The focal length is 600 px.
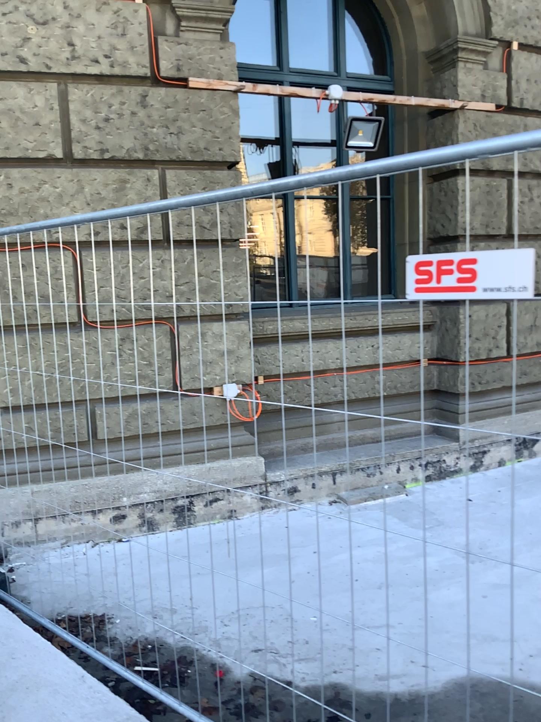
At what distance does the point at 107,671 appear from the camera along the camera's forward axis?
2.56 metres

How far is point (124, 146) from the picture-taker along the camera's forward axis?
3809 mm

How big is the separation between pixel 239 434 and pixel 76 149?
7.13 feet

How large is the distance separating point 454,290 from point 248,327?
136 cm

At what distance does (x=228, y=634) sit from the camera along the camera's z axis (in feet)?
9.58

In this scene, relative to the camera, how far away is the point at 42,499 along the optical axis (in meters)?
3.81

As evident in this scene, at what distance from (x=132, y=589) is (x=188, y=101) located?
3.00 metres

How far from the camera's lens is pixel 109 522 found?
3926 mm

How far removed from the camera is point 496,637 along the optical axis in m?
2.75

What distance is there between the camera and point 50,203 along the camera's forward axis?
12.2ft

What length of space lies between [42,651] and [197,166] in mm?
2914

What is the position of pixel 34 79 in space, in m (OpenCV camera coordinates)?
(-1.44, -1.67, 3.63)

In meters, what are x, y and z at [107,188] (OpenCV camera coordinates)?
(-1.04, -1.05, 3.80)

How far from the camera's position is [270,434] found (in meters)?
4.59

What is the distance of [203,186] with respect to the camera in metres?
3.96

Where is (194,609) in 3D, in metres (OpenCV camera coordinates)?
(-0.39, 1.34, 3.12)

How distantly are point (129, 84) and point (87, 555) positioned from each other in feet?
9.57
